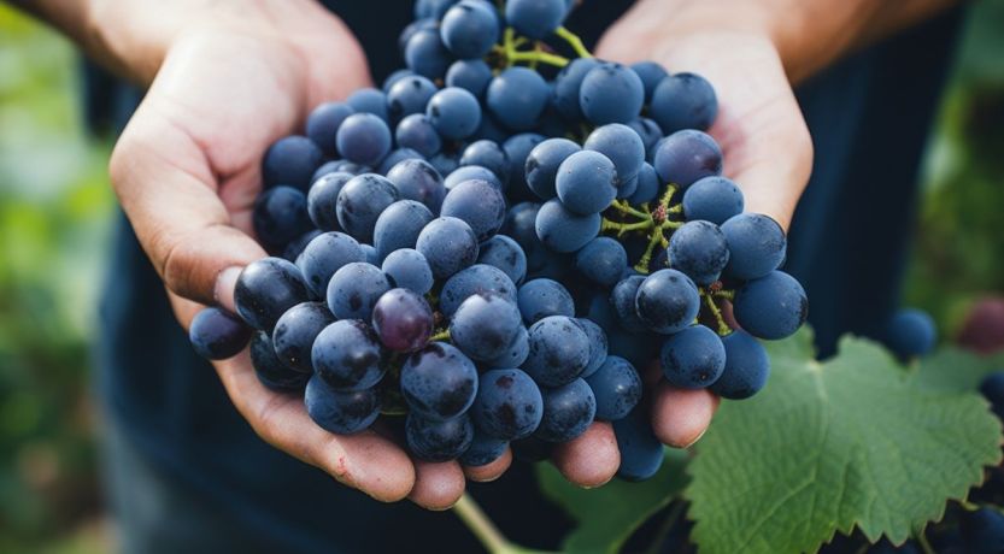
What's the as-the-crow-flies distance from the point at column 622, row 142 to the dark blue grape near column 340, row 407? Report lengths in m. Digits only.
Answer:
0.100
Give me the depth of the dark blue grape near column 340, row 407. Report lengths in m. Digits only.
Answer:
0.335
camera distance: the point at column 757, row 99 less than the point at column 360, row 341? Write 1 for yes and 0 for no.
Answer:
0
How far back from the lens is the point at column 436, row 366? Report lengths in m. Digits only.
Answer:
0.328
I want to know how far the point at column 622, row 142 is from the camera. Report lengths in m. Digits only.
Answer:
0.362
